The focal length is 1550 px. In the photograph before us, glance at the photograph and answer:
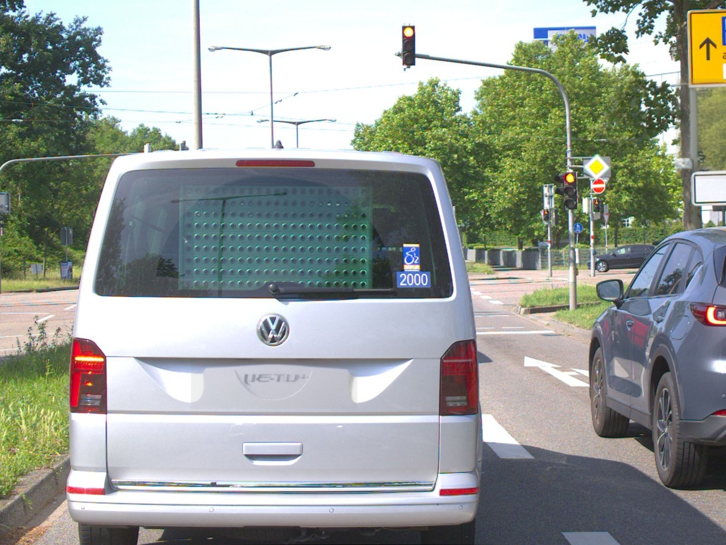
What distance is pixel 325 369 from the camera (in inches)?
265

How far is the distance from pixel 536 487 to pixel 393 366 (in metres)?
3.79

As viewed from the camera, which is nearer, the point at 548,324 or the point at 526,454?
the point at 526,454

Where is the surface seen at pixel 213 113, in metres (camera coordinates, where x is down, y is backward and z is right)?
(-3.21, -31.61, -3.05)

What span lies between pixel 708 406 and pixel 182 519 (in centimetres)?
383

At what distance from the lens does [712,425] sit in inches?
354

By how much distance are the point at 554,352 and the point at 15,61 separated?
194 feet

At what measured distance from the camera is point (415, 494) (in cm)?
654

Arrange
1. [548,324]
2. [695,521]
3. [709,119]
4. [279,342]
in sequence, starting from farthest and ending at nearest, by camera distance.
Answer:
[548,324] > [709,119] > [695,521] > [279,342]

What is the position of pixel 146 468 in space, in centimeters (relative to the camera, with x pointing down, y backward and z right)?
(81, -643, -90)

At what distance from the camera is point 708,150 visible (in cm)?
2339

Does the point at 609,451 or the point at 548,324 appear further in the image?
the point at 548,324

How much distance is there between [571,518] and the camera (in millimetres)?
8822

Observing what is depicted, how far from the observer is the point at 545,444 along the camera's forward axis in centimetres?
1211

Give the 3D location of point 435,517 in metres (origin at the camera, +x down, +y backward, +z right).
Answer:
(1.01, -6.42, 0.30)

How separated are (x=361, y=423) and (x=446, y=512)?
20.0 inches

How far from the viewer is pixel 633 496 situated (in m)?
9.75

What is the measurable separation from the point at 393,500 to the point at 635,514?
9.75 ft

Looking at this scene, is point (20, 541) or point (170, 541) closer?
point (170, 541)

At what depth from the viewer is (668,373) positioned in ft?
32.4

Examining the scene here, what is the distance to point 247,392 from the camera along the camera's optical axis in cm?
658

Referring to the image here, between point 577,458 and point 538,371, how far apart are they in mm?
7850

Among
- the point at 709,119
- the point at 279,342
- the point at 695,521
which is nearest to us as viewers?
the point at 279,342
